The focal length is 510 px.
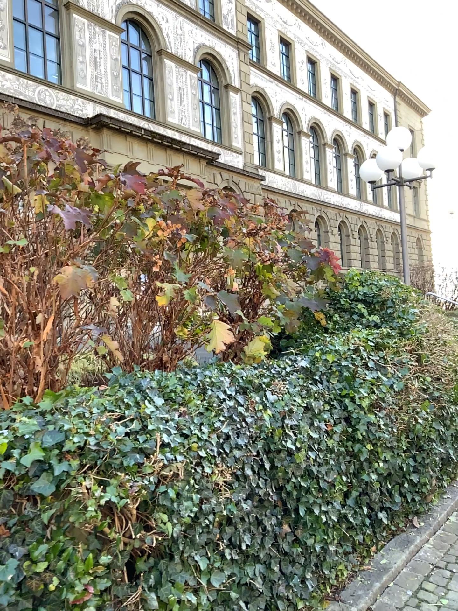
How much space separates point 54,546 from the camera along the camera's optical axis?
5.25 feet

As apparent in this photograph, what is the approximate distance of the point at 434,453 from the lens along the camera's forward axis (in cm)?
400

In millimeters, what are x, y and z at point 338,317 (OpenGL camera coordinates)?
(950, -160, -4348)

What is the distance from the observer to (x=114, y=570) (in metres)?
1.70

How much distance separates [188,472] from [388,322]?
2.77m

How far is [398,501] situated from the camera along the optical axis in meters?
3.62

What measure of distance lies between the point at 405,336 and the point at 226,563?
2640mm

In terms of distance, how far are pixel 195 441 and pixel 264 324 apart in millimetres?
1438

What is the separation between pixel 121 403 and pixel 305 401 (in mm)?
1231

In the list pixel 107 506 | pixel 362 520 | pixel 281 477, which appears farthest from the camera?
pixel 362 520

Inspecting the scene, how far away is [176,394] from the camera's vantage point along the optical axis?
239 centimetres

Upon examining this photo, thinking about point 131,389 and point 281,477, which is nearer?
point 131,389

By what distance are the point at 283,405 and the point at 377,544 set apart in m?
1.31

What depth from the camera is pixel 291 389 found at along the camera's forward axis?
298cm

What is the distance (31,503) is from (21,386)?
3.81 feet

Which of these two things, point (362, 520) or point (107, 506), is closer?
point (107, 506)

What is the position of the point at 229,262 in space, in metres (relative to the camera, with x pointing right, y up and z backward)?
(0.01, 0.23, -3.24)

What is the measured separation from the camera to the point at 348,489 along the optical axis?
3.05 metres

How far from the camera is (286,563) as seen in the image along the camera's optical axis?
2516mm

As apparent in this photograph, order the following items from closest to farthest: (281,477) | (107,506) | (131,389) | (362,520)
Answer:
1. (107,506)
2. (131,389)
3. (281,477)
4. (362,520)

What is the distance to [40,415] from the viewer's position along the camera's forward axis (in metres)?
1.96

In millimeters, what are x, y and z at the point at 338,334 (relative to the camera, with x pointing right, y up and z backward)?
(845, -269, -3867)
